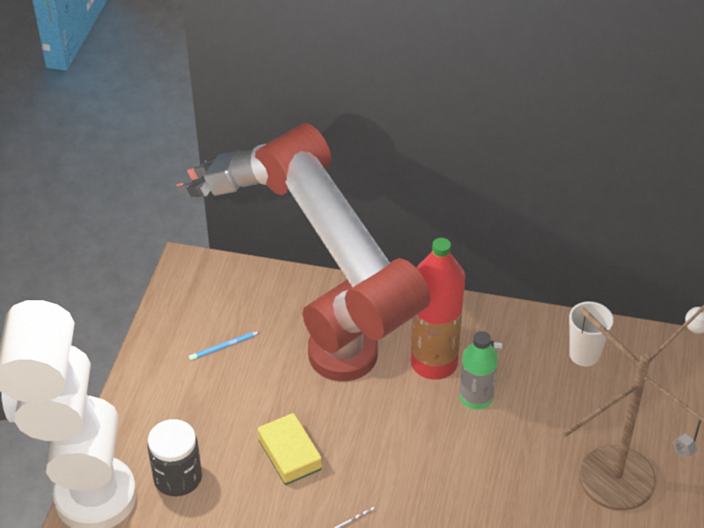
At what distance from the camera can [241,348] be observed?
8.591 feet

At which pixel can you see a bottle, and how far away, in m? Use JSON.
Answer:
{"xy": [439, 315], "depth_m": 2.435}

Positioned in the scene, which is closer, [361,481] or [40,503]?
[361,481]

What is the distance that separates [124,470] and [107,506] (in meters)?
0.075

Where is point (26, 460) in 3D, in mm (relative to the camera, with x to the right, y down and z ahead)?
(-743, 450, 3204)

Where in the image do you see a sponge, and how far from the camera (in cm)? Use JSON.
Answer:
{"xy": [289, 449], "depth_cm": 241.5}

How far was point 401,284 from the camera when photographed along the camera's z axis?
7.619ft

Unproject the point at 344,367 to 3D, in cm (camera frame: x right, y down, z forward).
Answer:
(-1.4, 18.7, 254.1)

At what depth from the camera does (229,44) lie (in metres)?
2.738

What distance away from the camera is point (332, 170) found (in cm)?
292.1

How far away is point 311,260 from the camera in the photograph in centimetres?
313.7

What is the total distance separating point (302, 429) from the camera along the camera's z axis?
244.3 cm

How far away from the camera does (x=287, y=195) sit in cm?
300.5

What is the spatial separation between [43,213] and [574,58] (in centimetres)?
172.3

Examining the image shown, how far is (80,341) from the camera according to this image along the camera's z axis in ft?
11.317

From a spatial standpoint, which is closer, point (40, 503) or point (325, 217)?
point (325, 217)

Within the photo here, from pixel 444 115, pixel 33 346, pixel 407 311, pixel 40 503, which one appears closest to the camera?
pixel 33 346

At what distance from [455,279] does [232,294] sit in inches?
20.30

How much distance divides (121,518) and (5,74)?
2.160 meters
